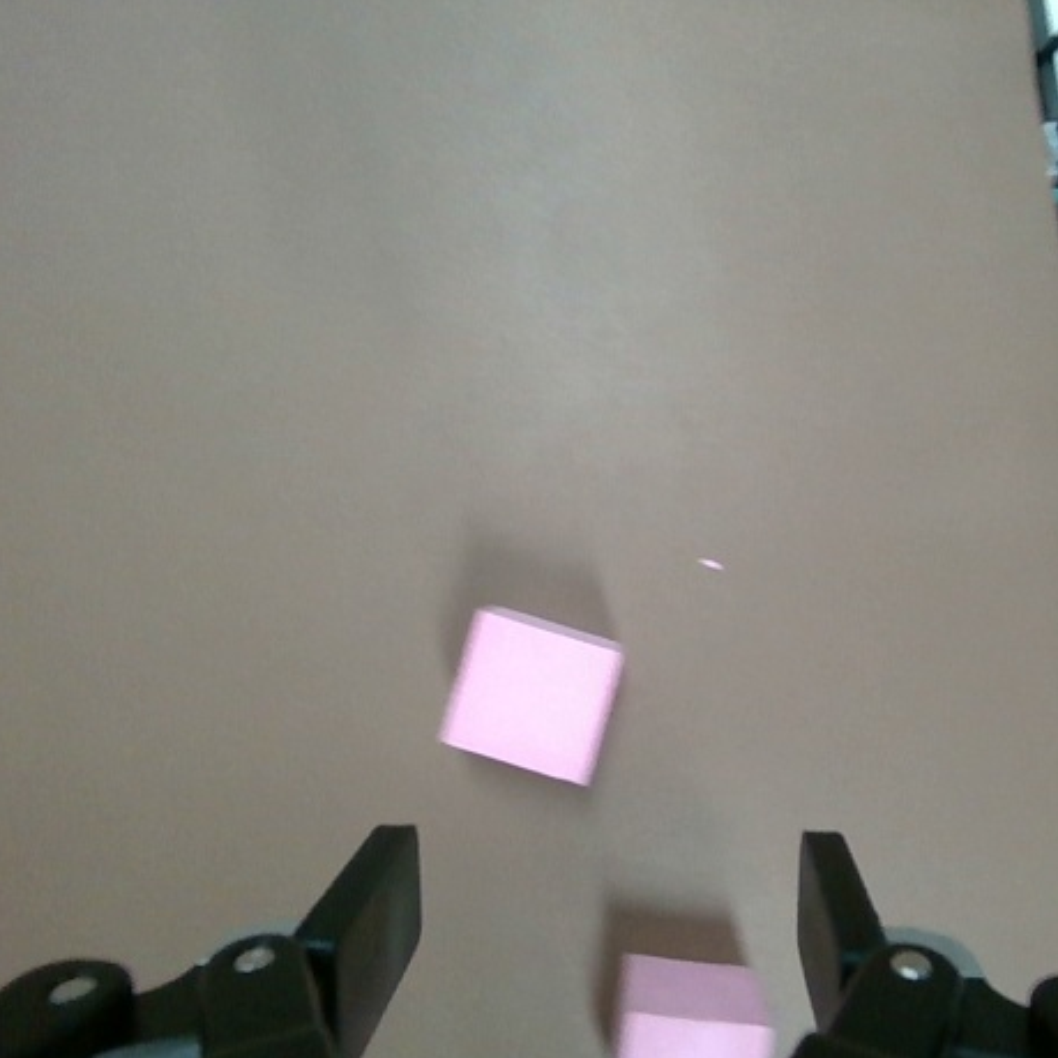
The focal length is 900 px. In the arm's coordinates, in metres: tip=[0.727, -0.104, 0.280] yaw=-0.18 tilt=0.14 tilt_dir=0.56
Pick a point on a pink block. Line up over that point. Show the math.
Pink block: pixel (535, 681)
Spot straight below the gripper: (587, 707)
Offset right in the image ≈ -0.021 m
Offset up in the image ≈ 0.011 m
Image right, in the arm's axes = (cos(yaw), sin(yaw)) = (cos(-0.18), sin(-0.18)) = (0.984, -0.179)
Image up, in the arm's axes = (-sin(yaw), cos(yaw)) = (0.179, 0.984)
Move = offset right × image right + offset up × image up = -0.021 × (0.984, -0.179) + 0.011 × (0.179, 0.984) = (-0.019, 0.015) m
Goal = tip + move = (0.727, -0.104) + (-0.019, 0.015) = (0.708, -0.089) m
Length of the move = √((-0.019)² + 0.015²) = 0.024 m
Lined up already (within 0.02 m)? 0.024 ≥ 0.02, so no
